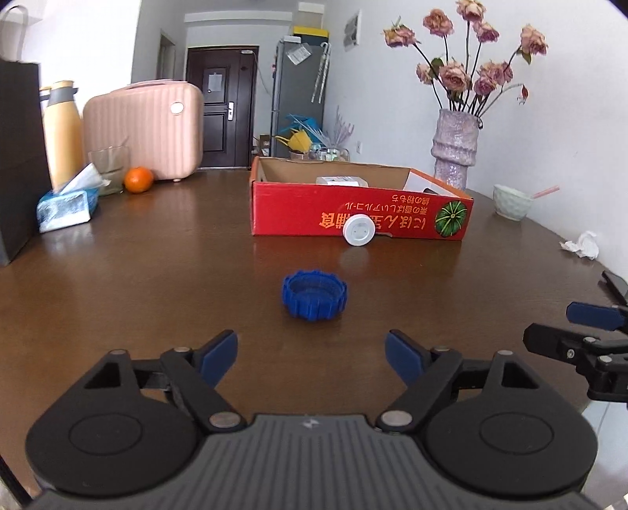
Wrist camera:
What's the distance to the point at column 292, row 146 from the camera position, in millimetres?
2679 millimetres
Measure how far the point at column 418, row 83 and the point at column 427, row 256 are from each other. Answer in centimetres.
126.0 centimetres
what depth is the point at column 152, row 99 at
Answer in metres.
0.493 metres
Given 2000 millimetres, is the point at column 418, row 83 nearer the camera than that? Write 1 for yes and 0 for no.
1
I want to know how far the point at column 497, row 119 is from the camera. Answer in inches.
28.6 inches
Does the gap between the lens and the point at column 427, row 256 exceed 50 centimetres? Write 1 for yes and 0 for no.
0
